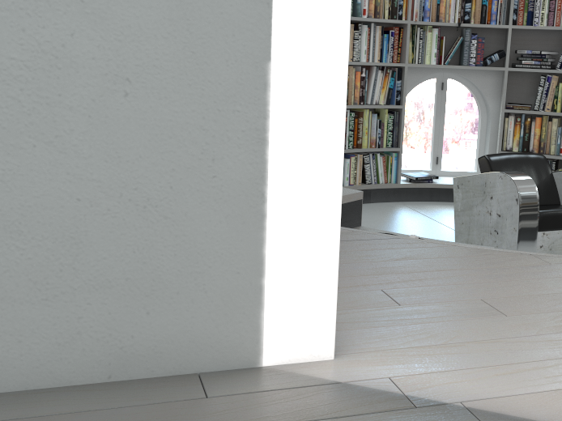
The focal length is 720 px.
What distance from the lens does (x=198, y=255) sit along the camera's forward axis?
143 centimetres

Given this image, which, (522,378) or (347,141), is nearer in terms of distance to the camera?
(522,378)

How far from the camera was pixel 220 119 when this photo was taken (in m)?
1.39

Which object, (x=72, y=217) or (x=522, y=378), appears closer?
(x=72, y=217)

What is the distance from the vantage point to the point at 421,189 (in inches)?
264

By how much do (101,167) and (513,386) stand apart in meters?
0.92

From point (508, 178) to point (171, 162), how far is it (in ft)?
11.1

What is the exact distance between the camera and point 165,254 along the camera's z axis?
142cm

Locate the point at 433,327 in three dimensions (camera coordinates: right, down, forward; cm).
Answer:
(38, 29, 176)

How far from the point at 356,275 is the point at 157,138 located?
97cm

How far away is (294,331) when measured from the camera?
1527 mm

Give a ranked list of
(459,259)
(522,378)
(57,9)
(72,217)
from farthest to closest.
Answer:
(459,259), (522,378), (72,217), (57,9)

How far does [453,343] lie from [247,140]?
27.4 inches

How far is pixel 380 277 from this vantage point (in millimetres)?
2142

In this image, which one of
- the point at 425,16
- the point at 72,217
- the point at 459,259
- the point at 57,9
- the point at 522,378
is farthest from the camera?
the point at 425,16

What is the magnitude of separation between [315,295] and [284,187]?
0.25 m

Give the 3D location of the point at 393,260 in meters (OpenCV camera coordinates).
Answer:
(0.37, 0.16, 2.32)

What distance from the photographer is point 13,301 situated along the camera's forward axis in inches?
53.6

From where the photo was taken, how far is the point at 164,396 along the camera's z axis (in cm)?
139

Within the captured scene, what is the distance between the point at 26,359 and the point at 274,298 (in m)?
0.49

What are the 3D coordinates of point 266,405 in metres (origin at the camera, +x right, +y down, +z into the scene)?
(-0.03, 0.36, 1.36)

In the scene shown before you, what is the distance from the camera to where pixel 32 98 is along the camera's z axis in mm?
1291

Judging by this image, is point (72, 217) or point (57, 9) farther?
point (72, 217)
